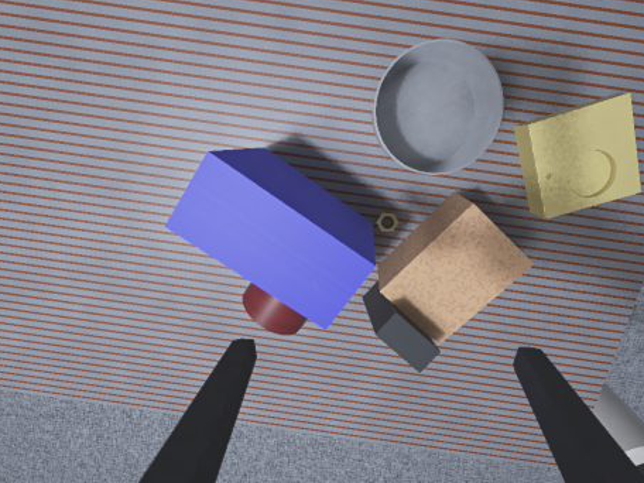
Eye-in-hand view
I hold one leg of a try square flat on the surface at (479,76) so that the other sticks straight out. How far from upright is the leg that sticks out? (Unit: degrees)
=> 90
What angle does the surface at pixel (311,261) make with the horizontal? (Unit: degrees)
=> 0
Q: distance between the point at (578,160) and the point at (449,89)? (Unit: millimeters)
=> 130
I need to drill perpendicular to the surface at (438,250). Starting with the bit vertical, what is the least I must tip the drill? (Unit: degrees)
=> 1
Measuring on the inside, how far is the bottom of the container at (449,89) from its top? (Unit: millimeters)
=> 62
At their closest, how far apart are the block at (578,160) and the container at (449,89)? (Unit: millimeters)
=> 37
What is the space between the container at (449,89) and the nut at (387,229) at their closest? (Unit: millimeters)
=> 47
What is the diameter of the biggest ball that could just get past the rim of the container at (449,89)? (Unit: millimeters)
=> 93
